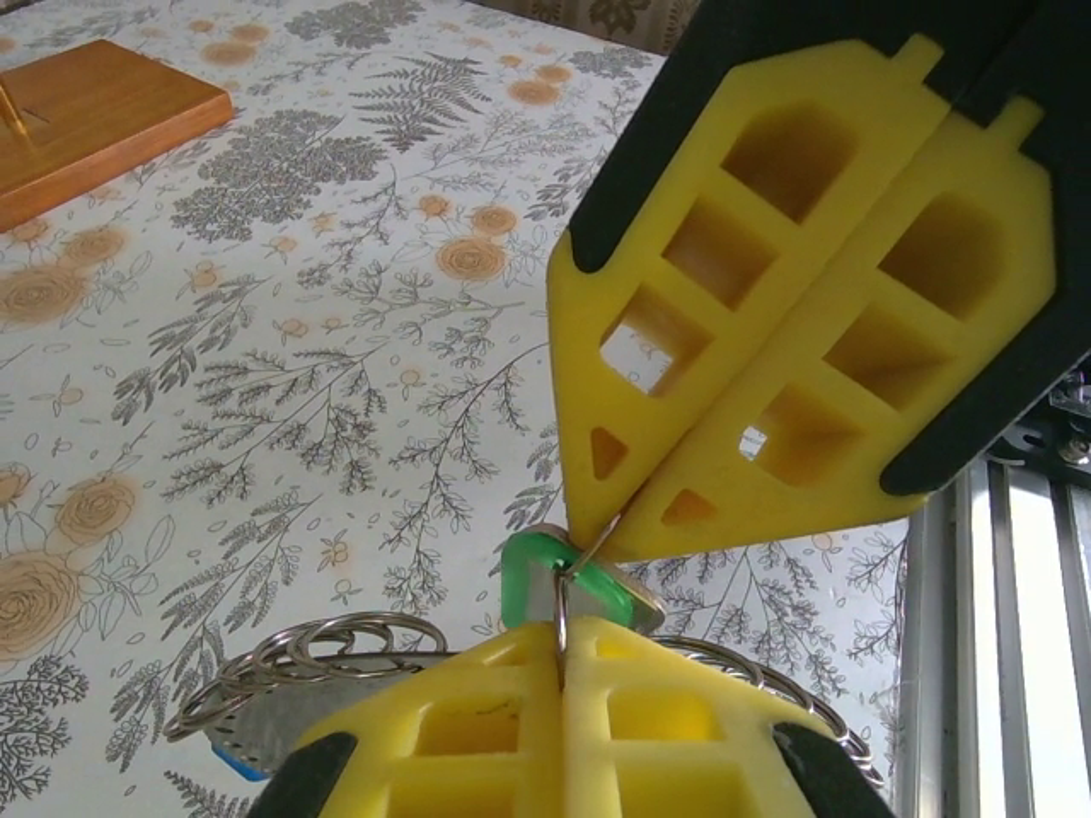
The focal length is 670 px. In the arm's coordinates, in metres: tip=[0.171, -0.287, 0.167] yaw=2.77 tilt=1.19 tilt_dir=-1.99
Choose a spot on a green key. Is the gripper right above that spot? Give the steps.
Green key: pixel (544, 566)
Going straight down, the gripper lands: below the picture
Error right in the picture ~ -0.004 m
Error up in the picture ~ 0.009 m
Picture right, in the arm's axes = (cos(yaw), sin(yaw)) = (cos(2.77), sin(2.77)) = (-0.932, 0.363)
Picture up, in the arm's axes = (-sin(yaw), cos(yaw)) = (-0.363, -0.932)
Move = error right * picture right + error up * picture up = -0.004 * (-0.932, 0.363) + 0.009 * (-0.363, -0.932) = (0.000, -0.010) m
New position = tip + move = (0.171, -0.287) + (0.000, -0.010) = (0.171, -0.297) m
Length of the move = sqrt(0.000**2 + (-0.010)**2) = 0.010 m
Lined up (within 0.02 m)? 0.010 < 0.02, so yes
